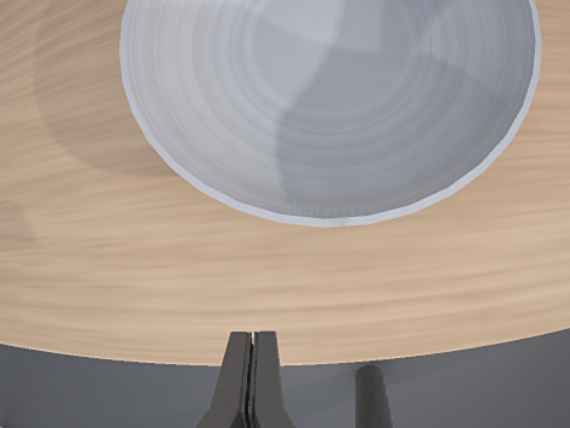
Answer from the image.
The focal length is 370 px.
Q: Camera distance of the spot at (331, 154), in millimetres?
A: It's 163 millimeters away.
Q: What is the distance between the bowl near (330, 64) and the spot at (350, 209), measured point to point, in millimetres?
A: Close to 78 millimeters.
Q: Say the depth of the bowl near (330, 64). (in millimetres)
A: That's 170 millimeters.
